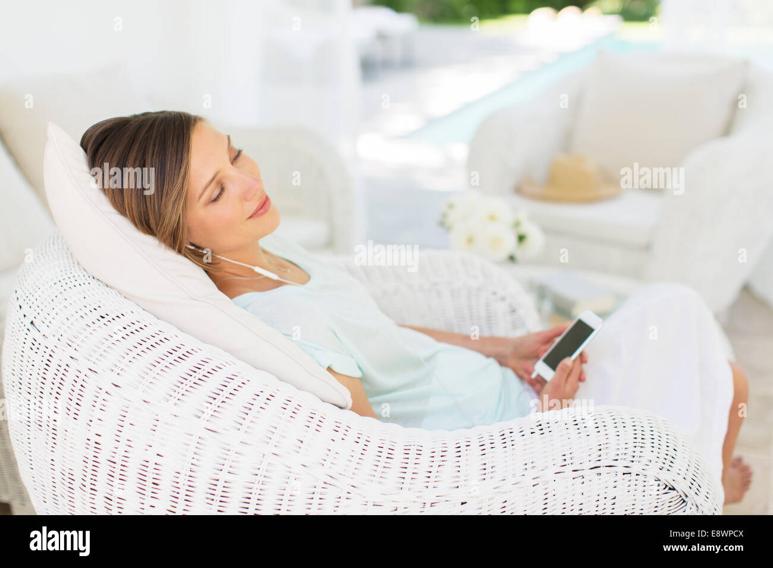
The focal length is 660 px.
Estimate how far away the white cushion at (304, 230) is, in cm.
220.7
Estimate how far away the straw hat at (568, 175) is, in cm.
241.0
